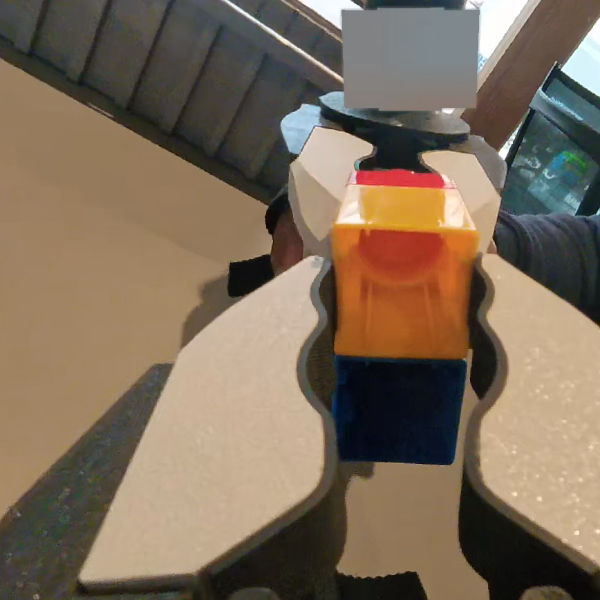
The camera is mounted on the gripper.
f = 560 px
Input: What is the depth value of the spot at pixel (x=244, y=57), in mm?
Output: About 395 mm.
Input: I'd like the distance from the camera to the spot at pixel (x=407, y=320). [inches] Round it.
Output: Around 5 in.
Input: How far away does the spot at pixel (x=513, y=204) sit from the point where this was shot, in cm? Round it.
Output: It's roughly 139 cm from the lens.
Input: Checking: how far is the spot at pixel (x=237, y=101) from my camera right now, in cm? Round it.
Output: That's 41 cm.
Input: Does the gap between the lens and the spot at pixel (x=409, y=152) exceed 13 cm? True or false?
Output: true
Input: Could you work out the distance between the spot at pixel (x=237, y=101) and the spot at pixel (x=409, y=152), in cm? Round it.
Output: I'd say 20 cm.
